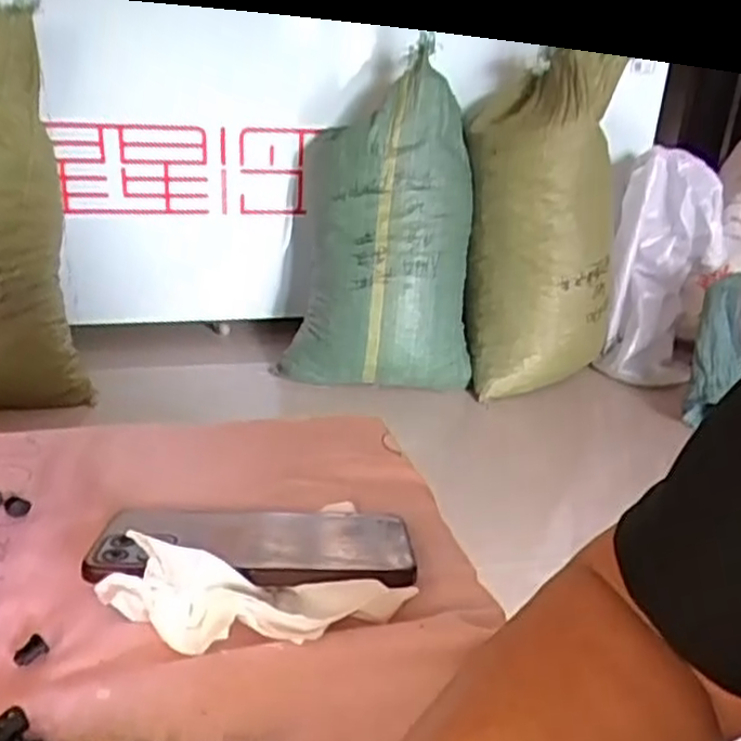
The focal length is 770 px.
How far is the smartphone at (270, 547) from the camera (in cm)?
40.3
